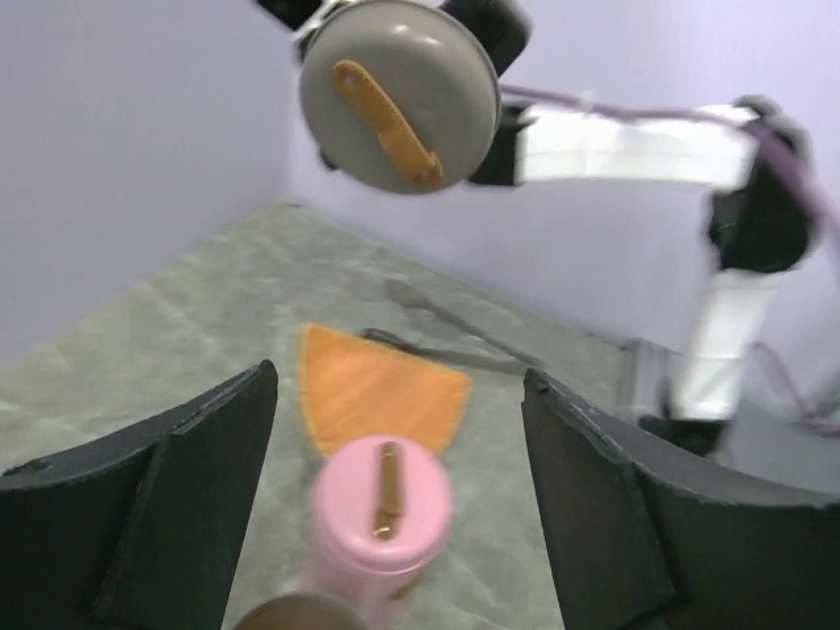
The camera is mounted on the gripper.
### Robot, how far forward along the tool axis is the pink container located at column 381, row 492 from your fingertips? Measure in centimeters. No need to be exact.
6 centimeters

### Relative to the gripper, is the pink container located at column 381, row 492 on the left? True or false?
true

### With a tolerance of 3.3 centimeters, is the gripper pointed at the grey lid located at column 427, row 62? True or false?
true

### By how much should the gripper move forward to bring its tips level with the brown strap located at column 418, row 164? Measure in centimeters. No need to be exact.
16 centimeters

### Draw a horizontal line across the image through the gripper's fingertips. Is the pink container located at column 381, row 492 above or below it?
below

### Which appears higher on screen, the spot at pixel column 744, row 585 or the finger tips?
the finger tips

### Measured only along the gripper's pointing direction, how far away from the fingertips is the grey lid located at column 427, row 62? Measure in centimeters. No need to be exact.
16 centimeters

